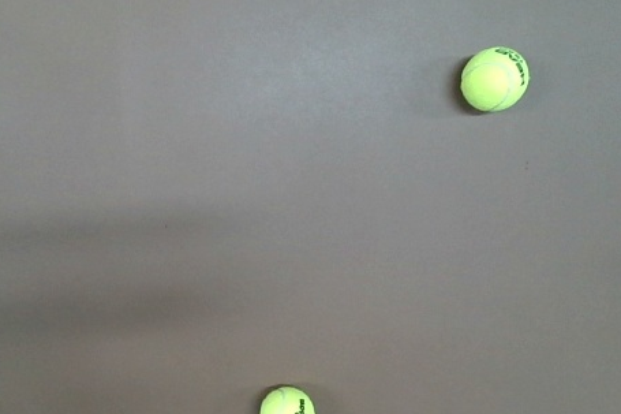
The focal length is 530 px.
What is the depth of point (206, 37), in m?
0.588
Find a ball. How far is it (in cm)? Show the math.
Location: (496, 77)
Endpoints: (494, 47), (494, 111)
Size in the image = 111 - 47 = 64 px
Physical size ≈ 6.6 cm
Depth = focal length × physical size / size in the image = 530 × 6.6 / 64 = 54.7 cm
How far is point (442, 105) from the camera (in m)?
0.602
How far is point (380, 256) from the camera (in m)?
0.639
